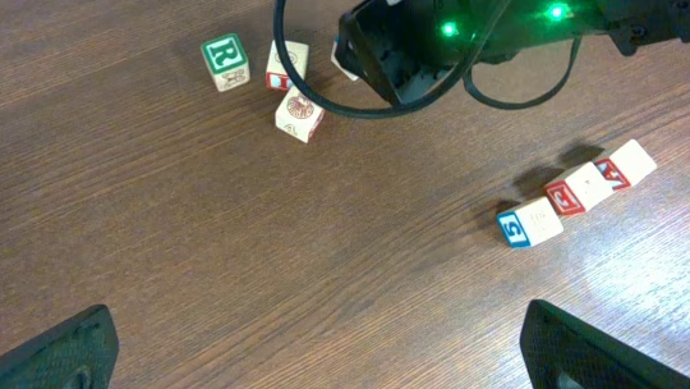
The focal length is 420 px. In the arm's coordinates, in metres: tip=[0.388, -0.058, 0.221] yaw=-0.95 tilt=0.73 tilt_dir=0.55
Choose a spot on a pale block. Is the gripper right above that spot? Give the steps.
Pale block: at (529, 223)
Spot straight below the gripper: (299, 302)
Gap right in the picture ≈ 0.173 m
Gap up in the picture ≈ 0.061 m
Picture right, in the arm's axes = (cos(yaw), sin(yaw)) = (cos(-0.95), sin(-0.95)) = (0.582, -0.813)
Picture up, in the arm's axes = (-sin(yaw), cos(yaw)) = (0.813, 0.582)
Move = gap right · picture right + gap up · picture up = 0.173 · (0.582, -0.813) + 0.061 · (0.813, 0.582) = (0.150, -0.105) m
New position = tip + move = (0.388, -0.058) + (0.150, -0.105) = (0.538, -0.163) m
Distance to move = √(0.150² + (-0.105)²) = 0.183 m
Lined up (within 0.02 m)? 0.183 ≥ 0.02, so no
